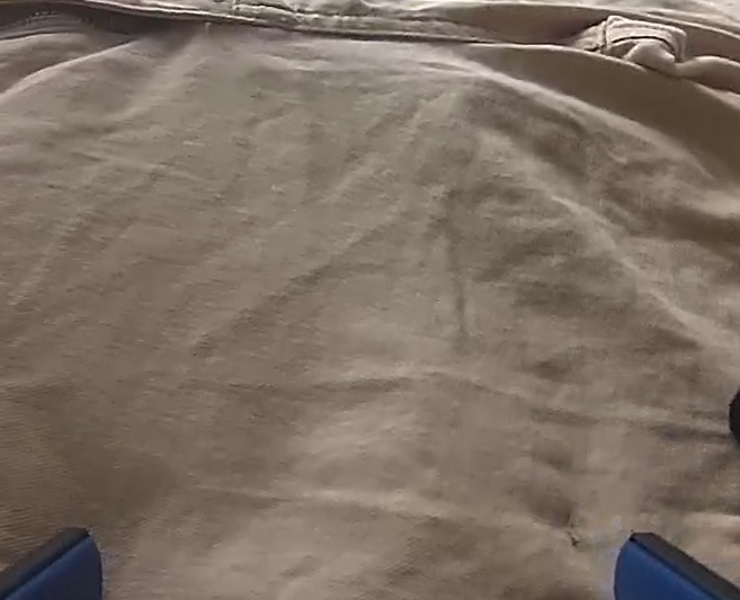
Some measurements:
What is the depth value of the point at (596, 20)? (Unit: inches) Estimated at 11.0 inches.
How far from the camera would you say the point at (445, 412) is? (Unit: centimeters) 18.0 centimeters from the camera.
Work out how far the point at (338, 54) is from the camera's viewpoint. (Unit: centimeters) It's about 24.2 centimeters away.
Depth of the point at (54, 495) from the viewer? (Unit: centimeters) It's roughly 14.6 centimeters from the lens.
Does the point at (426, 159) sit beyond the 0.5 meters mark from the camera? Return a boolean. False
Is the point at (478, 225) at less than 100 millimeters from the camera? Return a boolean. False
